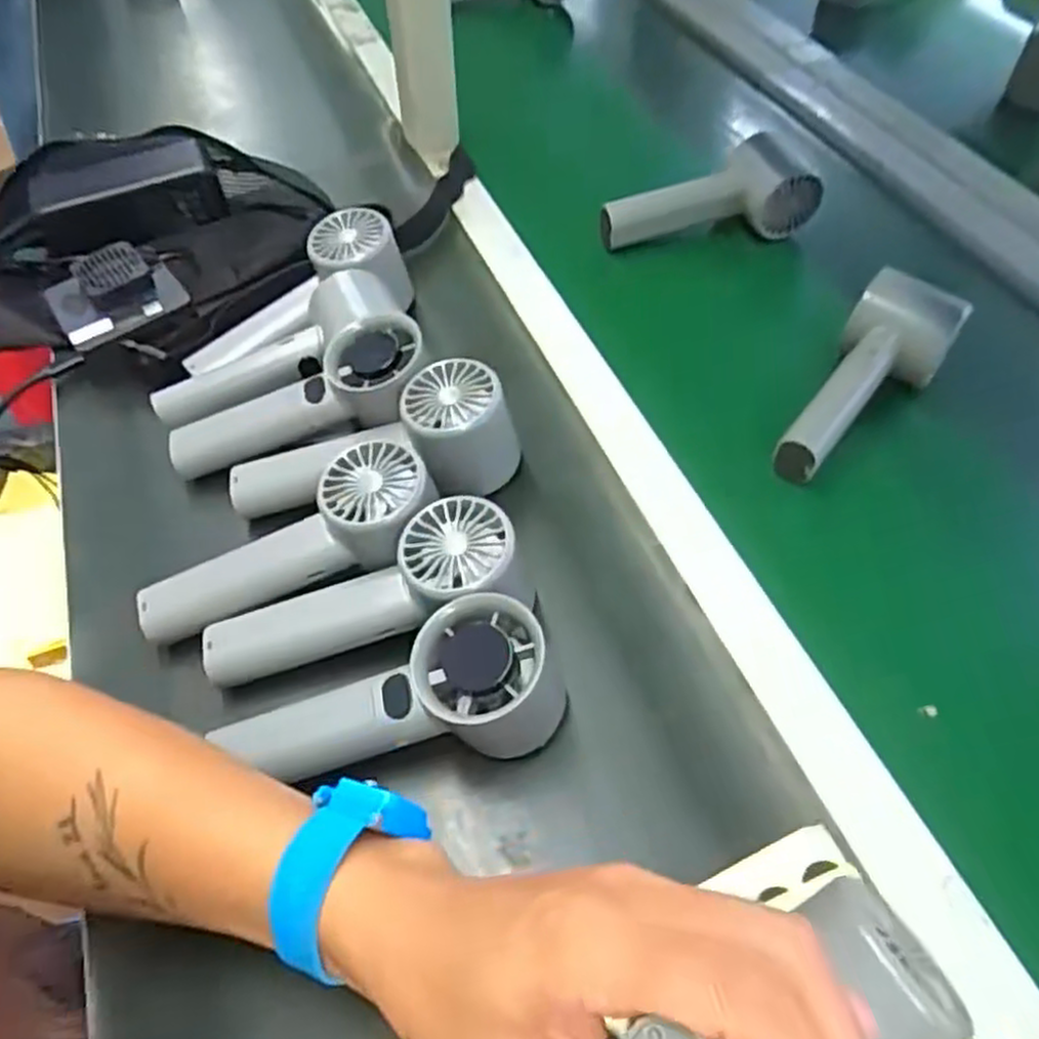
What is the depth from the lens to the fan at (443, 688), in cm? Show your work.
Edge pixels: (263, 773), (542, 623)
Actual size parallel to the image plane ≈ 14.0 cm
Size in the image = √((542 - 263)² + (773 - 623)²) = 317 px
Focal length ≈ 770 px
Distance from the camera = focal length · actual size / size in the image = 770 · 14.0 / 317 = 34.0 cm
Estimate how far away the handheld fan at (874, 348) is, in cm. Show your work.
Edge pixels: (919, 279), (800, 485)
Actual size parallel to the image plane ≈ 13.6 cm
Size in the image = √((919 - 800)² + (485 - 279)²) = 238 px
Distance from the camera = focal length · actual size / size in the image = 770 · 13.6 / 238 = 44.0 cm
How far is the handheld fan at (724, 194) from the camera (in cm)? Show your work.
Edge pixels: (608, 250), (801, 161)
Actual size parallel to the image plane ≈ 15.5 cm
Size in the image = √((801 - 608)² + (250 - 161)²) = 213 px
Distance from the camera = focal length · actual size / size in the image = 770 · 15.5 / 213 = 56.0 cm
